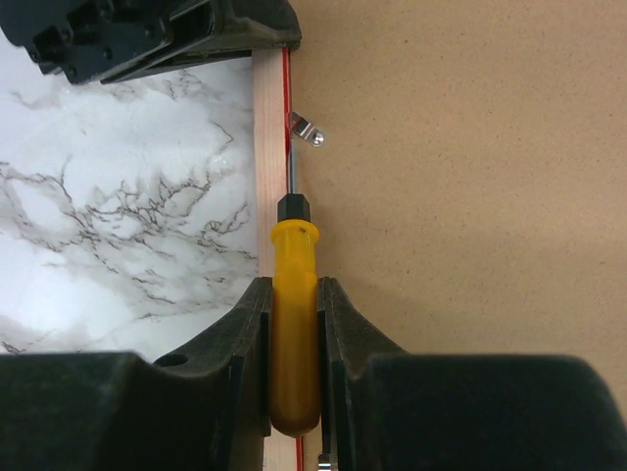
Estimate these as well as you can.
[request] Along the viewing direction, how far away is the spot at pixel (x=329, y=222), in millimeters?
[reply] approximately 189 millimeters
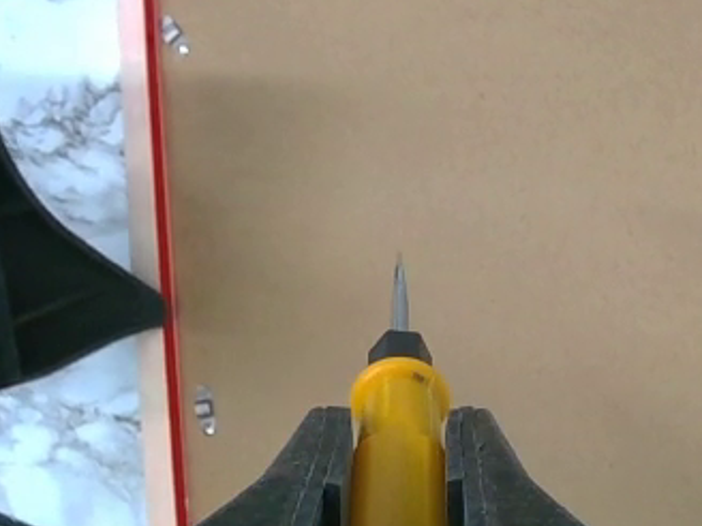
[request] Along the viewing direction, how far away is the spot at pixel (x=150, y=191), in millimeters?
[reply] approximately 411 millimeters
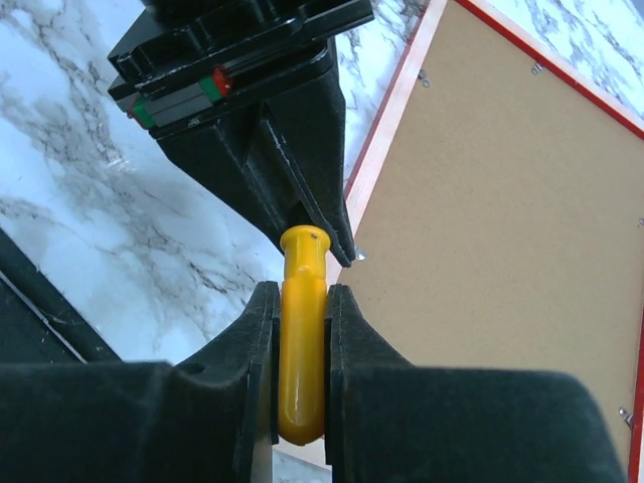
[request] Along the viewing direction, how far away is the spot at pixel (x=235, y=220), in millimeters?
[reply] approximately 273 millimeters
